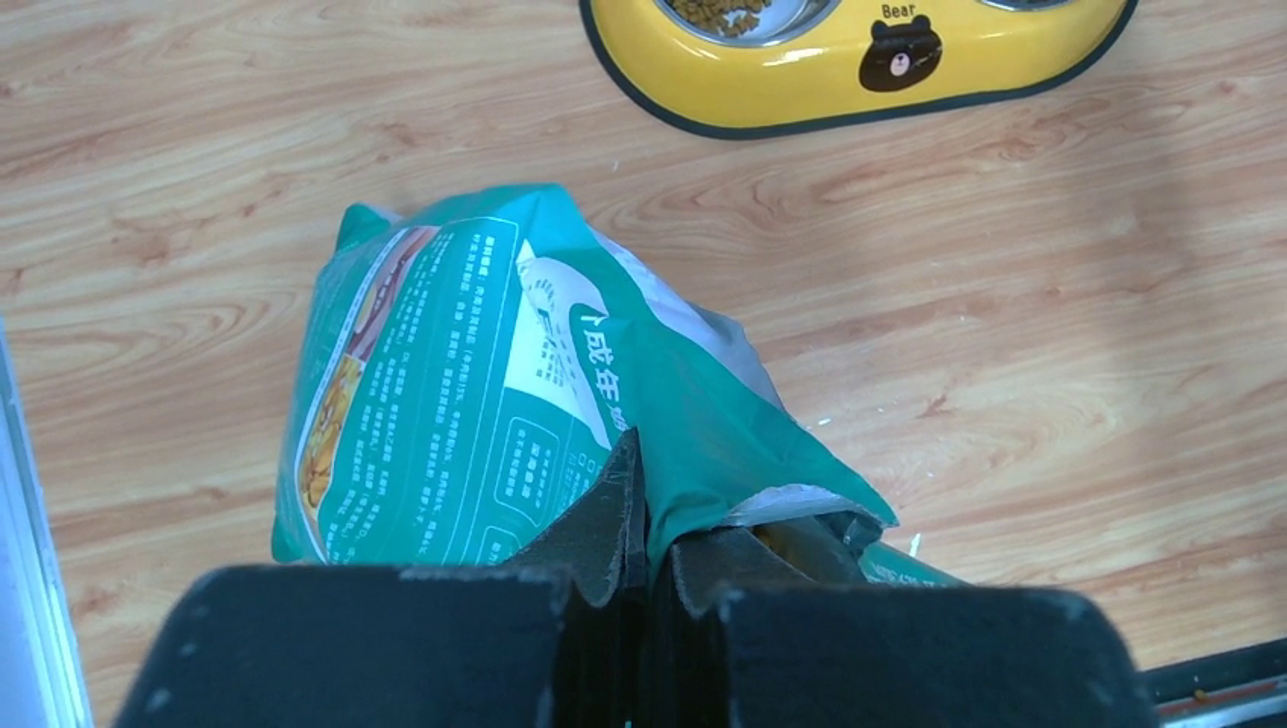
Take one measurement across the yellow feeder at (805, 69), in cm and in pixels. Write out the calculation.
True span ~ 31.8 cm
Edges: (607, 69), (1084, 69)
Span in pixels = 1084 - 607 = 477 px
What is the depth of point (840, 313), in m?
0.437
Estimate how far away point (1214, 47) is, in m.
0.439
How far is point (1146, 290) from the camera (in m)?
0.437
